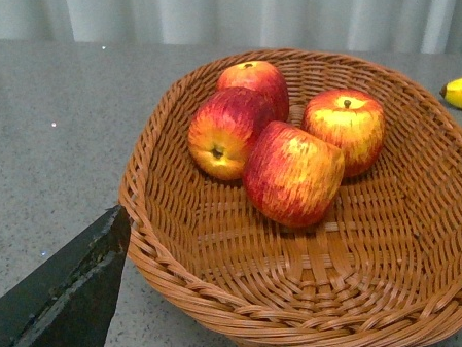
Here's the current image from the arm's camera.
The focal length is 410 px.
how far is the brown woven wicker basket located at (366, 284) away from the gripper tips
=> 175 mm
